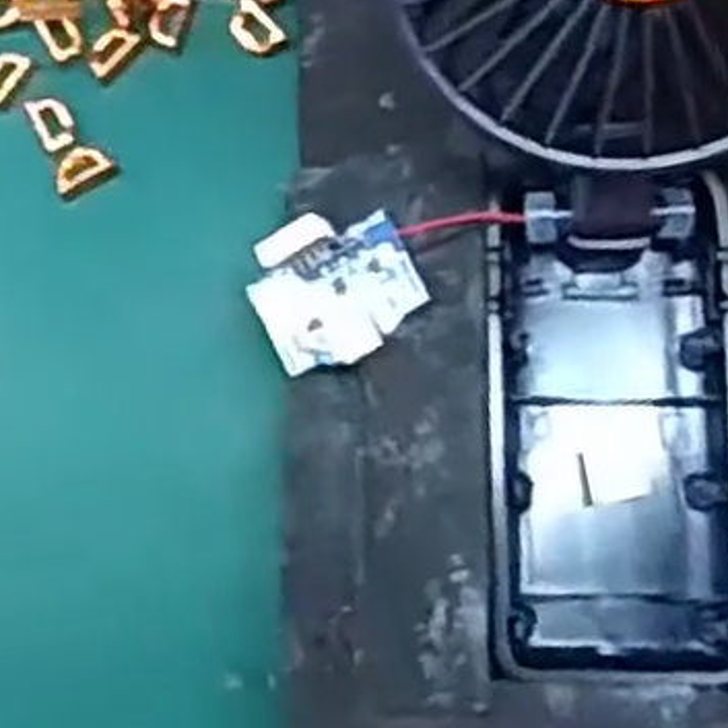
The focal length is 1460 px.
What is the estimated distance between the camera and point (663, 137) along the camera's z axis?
246mm

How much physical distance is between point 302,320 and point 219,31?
0.07 metres

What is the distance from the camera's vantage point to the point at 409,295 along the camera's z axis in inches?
10.66

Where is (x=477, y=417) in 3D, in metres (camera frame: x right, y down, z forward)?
(0.021, 0.010, 0.271)

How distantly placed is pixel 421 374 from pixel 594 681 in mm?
67

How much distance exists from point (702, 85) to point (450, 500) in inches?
3.39

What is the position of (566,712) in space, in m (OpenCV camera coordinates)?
(0.038, 0.065, 0.277)

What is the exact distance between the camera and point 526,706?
277mm

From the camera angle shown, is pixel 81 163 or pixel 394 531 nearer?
pixel 394 531

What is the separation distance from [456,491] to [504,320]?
0.108ft

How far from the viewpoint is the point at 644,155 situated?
0.811 feet

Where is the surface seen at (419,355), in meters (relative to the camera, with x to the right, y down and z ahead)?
(0.010, -0.002, 0.272)

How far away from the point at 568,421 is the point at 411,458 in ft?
0.11

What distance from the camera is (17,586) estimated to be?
0.30 m

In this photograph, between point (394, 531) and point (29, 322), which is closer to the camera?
point (394, 531)

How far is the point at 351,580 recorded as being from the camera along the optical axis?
0.28m

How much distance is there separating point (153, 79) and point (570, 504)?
12.5 cm

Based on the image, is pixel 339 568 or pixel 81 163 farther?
pixel 81 163

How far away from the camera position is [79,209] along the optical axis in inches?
12.09

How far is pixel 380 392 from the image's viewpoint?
0.890 ft

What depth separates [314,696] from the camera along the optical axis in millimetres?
273
